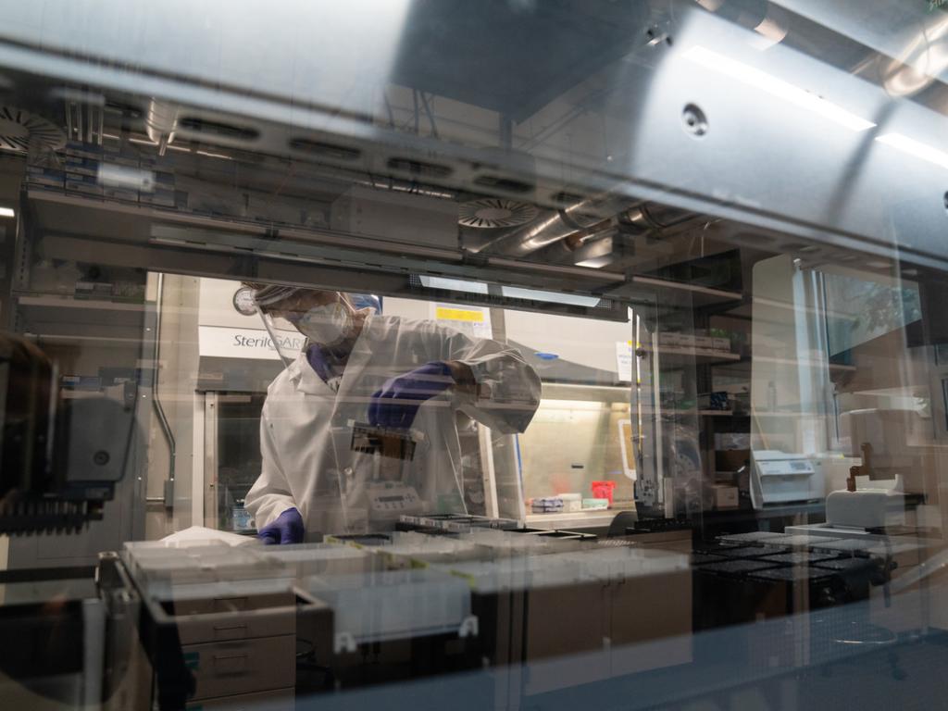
1. gripper aperture needed for the purple nitrile glove at (x=407, y=394)?
Just about 0.11 m.
2. Ignore everything else; how wide is the face mask at (x=326, y=323)?
It measures about 0.14 m.
3. Let's figure out how wide the face shield at (x=303, y=318) is.
Roughly 0.24 m.
4. Sanity check: how long is the purple nitrile glove at (x=407, y=394) really?
About 0.25 m, I think.
